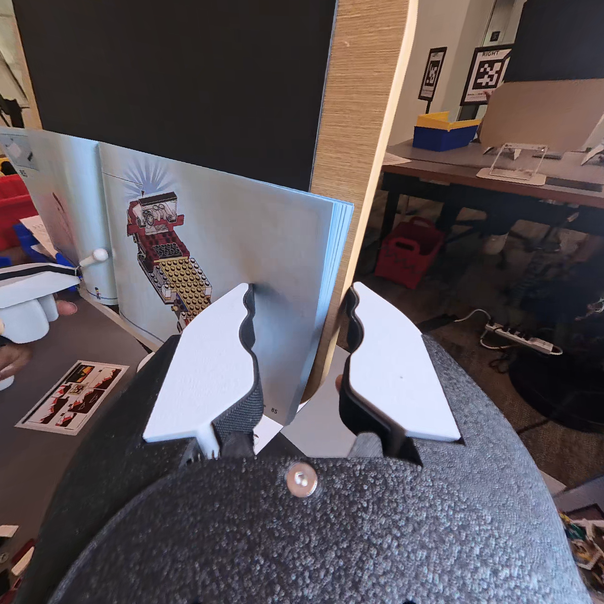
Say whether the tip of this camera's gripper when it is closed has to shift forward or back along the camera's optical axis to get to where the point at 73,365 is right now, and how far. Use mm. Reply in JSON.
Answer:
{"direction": "forward", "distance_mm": 232}

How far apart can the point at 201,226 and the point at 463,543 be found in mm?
154

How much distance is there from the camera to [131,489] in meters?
0.05

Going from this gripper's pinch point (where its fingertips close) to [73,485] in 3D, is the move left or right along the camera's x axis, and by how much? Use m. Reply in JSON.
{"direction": "left", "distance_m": 0.047}

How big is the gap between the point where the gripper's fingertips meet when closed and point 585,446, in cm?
144.3

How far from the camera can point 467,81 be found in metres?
1.81

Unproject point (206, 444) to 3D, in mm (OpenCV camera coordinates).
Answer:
(-24, 36, 63)

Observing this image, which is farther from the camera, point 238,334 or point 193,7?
point 193,7

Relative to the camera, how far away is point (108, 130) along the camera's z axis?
0.552 ft

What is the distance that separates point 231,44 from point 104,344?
0.45 m

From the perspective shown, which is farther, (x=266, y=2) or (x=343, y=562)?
(x=266, y=2)

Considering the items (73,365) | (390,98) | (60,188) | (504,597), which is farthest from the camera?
(73,365)

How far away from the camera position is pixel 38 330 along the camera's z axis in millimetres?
227

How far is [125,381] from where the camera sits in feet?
1.16

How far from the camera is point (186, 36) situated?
119 millimetres

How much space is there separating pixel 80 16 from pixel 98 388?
1.239 feet

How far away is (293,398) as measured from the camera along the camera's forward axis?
145 millimetres

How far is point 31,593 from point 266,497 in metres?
0.04

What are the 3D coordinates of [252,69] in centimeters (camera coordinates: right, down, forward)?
(-2.1, -9.9, 10.7)

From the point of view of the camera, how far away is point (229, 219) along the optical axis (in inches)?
5.17

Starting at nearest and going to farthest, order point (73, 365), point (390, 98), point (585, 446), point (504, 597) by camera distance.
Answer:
point (504, 597), point (390, 98), point (73, 365), point (585, 446)

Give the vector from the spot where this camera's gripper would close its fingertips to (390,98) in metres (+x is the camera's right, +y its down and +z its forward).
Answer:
(0.031, -0.063, -0.056)

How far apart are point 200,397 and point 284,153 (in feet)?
0.34

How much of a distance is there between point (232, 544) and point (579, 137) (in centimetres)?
147.4

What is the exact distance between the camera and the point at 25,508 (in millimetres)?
248

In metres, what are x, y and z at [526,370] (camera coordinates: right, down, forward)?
(1.008, 0.309, 1.138)

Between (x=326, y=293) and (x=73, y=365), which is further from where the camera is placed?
(x=73, y=365)
